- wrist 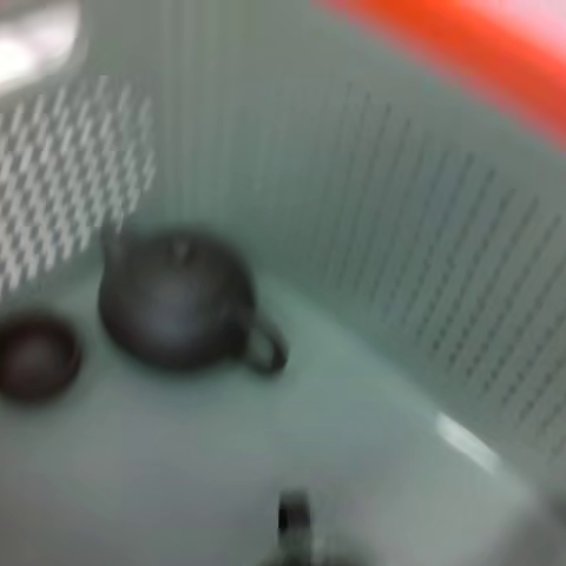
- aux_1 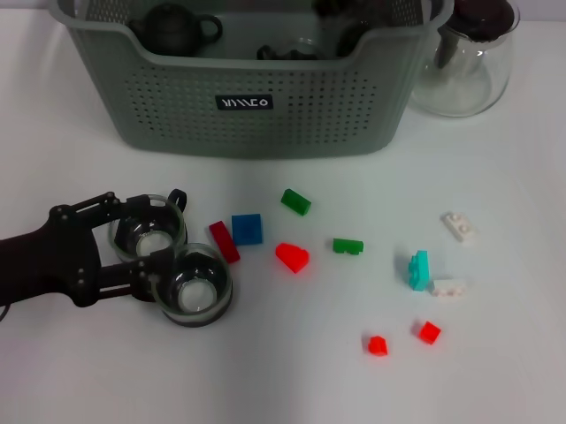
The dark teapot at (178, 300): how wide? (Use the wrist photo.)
The dark teapot at (178, 300): about 8.1 cm.
